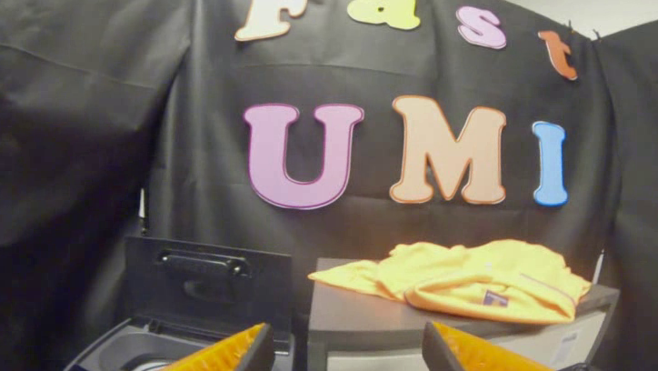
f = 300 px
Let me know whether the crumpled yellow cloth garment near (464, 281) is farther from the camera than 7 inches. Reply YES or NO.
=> YES.
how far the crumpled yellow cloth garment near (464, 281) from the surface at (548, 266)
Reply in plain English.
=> The distance of the crumpled yellow cloth garment near (464, 281) from the surface at (548, 266) is about 5.6 inches.
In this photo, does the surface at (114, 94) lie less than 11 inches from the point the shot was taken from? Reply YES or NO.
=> NO.
